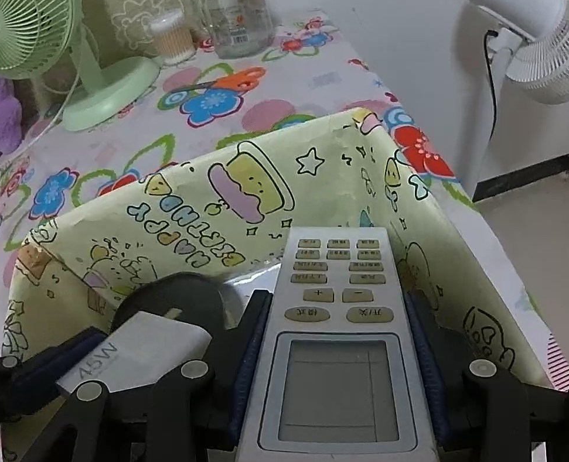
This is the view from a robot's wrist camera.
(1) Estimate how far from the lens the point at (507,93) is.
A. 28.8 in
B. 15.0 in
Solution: A. 28.8 in
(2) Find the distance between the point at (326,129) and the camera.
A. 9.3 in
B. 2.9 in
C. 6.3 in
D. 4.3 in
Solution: C. 6.3 in
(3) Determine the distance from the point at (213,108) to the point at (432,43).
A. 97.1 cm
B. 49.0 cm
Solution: B. 49.0 cm
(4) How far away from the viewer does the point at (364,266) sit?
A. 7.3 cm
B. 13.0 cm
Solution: B. 13.0 cm
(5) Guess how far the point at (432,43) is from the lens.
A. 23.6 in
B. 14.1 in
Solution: A. 23.6 in
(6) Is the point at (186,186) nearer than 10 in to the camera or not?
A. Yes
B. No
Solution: A. Yes
